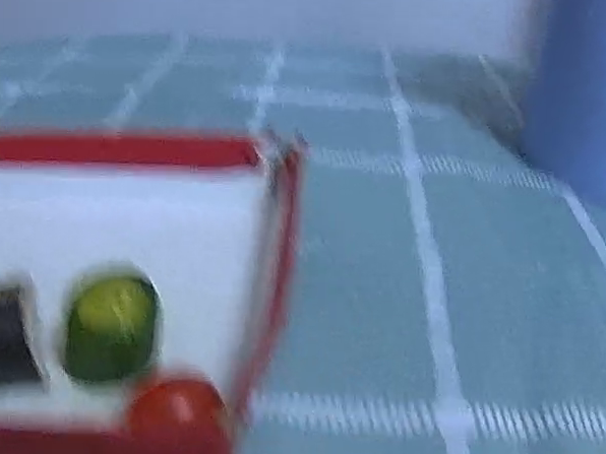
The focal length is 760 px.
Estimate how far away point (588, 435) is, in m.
0.224
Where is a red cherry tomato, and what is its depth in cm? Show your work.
Location: (171, 400)
Edges: (128, 406), (221, 400)
Size in the image = √((221 − 128)² + (406 − 400)²) = 93 px
True size ≈ 2.6 cm
Depth = focal length × true size / size in the image = 760 × 2.6 / 93 = 21.2 cm
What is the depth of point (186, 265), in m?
0.304
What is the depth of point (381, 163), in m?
0.404
